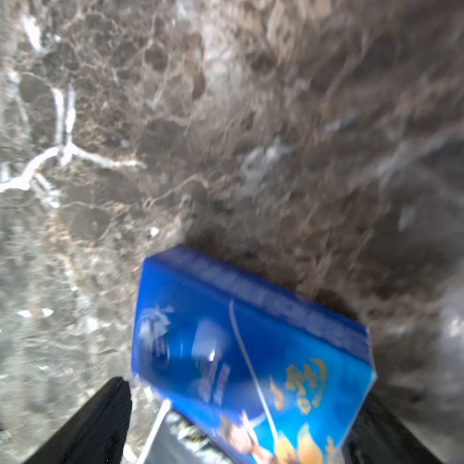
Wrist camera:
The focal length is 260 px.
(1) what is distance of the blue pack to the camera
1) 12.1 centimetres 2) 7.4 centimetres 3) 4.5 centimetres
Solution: 2
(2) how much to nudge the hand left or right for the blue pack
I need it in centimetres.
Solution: right: 0.8 centimetres
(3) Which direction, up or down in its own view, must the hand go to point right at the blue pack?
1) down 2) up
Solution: 2
